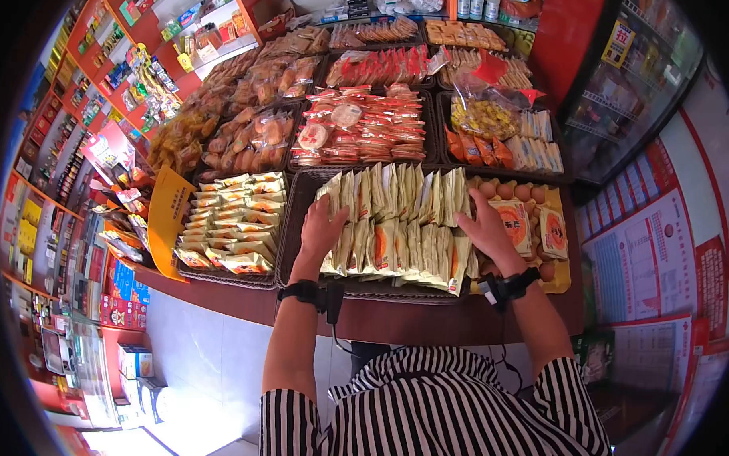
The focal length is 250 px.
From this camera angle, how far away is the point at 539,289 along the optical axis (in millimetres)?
292

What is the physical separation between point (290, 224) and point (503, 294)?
1.478ft

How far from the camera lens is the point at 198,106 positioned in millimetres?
788

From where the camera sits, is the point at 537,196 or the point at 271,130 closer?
the point at 537,196

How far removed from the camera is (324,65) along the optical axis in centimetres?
78.5

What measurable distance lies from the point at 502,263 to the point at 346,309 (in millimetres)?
357

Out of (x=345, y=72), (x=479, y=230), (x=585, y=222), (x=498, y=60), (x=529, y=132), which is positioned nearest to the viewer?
(x=479, y=230)

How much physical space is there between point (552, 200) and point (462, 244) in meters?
0.36

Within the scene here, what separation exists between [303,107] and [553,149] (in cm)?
78.3

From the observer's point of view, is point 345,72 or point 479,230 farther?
point 345,72

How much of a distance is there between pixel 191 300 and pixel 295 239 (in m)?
0.49

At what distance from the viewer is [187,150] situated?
67.0 centimetres

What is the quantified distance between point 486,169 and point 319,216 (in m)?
0.40

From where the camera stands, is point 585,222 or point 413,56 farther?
point 585,222

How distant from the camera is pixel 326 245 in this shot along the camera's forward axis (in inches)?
16.25

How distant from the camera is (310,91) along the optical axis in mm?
743

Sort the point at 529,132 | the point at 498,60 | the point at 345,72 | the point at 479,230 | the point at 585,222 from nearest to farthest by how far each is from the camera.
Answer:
the point at 479,230, the point at 498,60, the point at 529,132, the point at 345,72, the point at 585,222

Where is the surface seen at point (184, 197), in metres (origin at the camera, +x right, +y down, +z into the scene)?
(-0.565, -0.096, 0.618)

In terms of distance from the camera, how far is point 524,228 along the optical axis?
449 mm

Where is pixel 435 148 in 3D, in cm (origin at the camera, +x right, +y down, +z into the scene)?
(17.2, -19.7, 56.5)

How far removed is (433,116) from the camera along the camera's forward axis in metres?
0.61

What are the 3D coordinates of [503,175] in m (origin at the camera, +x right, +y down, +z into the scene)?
(0.341, -0.131, 0.529)

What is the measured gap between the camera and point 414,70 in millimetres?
663
